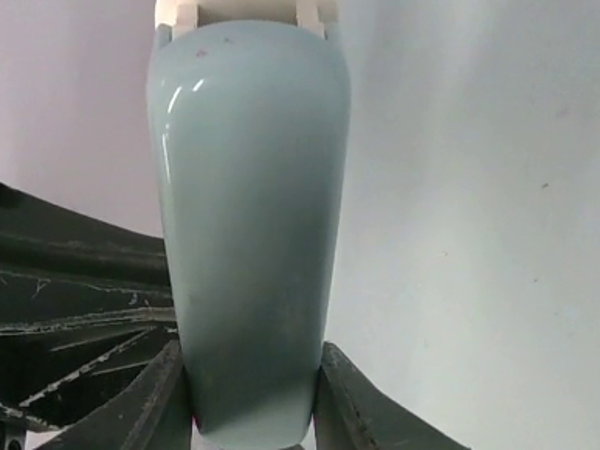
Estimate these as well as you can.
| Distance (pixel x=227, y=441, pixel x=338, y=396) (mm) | 42 |
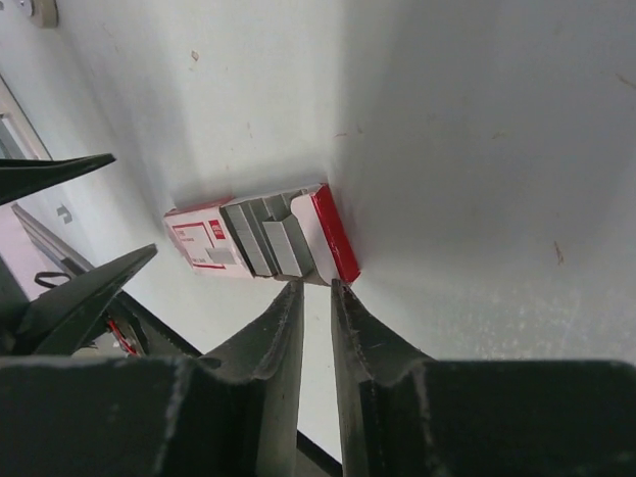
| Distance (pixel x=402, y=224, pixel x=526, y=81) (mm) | 54 |
